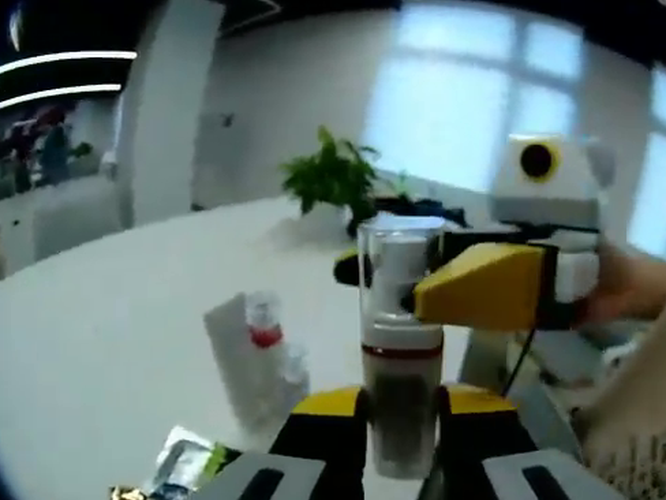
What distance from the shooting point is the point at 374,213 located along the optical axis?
3.413 ft

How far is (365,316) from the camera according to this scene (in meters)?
0.097

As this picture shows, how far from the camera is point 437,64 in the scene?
1.850m

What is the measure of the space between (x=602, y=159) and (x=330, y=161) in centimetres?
94.2

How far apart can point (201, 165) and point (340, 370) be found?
134.23 inches

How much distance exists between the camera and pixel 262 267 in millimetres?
782

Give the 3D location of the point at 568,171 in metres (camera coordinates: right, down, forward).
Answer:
(0.133, -0.049, 0.123)

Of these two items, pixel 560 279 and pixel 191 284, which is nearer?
pixel 560 279

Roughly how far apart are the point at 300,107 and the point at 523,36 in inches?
80.35

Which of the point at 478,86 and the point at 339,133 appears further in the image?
the point at 339,133

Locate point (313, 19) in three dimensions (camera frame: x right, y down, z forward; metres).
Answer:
(-0.337, -2.267, 2.213)

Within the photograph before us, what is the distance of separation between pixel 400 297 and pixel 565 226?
120mm

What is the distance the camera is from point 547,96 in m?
1.495

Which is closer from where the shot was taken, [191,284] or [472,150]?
[191,284]

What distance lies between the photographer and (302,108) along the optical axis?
2.466m

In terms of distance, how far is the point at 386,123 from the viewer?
216.1cm

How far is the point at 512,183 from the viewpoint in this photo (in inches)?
6.19
